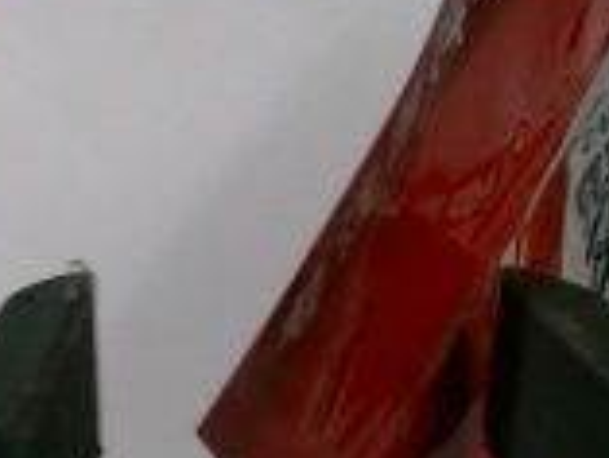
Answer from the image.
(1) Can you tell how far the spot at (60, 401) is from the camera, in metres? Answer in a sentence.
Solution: Seen from the camera, the spot at (60, 401) lies at a depth of 0.080 m.
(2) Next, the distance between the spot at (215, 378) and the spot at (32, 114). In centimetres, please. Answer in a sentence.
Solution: In the real scene, the spot at (215, 378) and the spot at (32, 114) are separated by 16.5 cm, point to point.
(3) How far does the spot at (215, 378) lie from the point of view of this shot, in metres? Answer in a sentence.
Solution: The distance from the camera to the spot at (215, 378) is 0.267 m.
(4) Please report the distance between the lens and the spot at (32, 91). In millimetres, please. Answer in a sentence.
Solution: From the lens, the spot at (32, 91) is about 373 mm away.
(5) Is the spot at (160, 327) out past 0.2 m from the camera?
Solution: Yes
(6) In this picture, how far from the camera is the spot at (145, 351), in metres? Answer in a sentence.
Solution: In camera coordinates, the spot at (145, 351) has a depth of 0.277 m.
